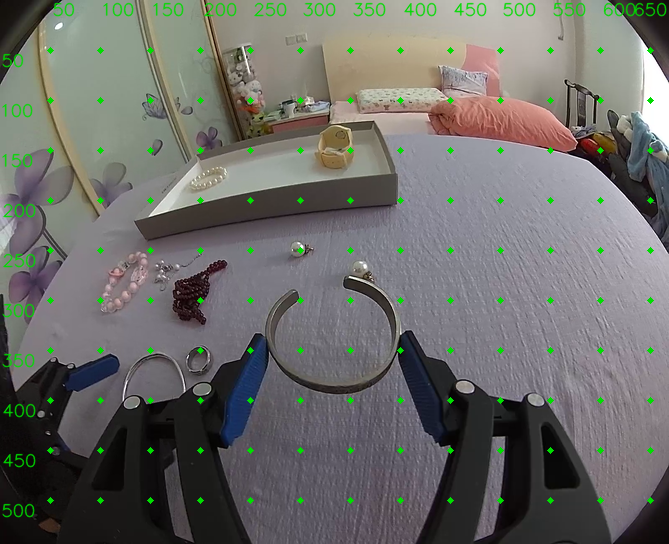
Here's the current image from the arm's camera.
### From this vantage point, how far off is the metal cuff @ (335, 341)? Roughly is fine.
In this image, the depth of the metal cuff @ (335, 341) is roughly 16 centimeters.

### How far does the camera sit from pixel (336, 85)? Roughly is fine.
Pixel (336, 85) is at a depth of 169 centimeters.

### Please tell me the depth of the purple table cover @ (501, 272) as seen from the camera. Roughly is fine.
Seen from the camera, the purple table cover @ (501, 272) lies at a depth of 17 centimeters.

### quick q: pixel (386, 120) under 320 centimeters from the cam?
Yes.

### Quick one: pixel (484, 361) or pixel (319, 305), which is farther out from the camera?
From the camera's viewpoint, the farther of pixel (319, 305) and pixel (484, 361) is pixel (319, 305).

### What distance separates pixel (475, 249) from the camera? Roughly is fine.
In camera coordinates, pixel (475, 249) has a depth of 19 centimeters.

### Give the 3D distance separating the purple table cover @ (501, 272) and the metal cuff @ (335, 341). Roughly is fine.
The purple table cover @ (501, 272) and the metal cuff @ (335, 341) sit about 14 centimeters from each other.

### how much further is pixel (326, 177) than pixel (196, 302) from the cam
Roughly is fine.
The depth gap between pixel (196, 302) and the farther pixel (326, 177) is 12 centimeters.

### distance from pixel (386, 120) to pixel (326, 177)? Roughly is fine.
The Euclidean distance from pixel (386, 120) to pixel (326, 177) measures 135 centimeters.

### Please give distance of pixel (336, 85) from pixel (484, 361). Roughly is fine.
The straight-line distance between pixel (336, 85) and pixel (484, 361) is 220 centimeters.

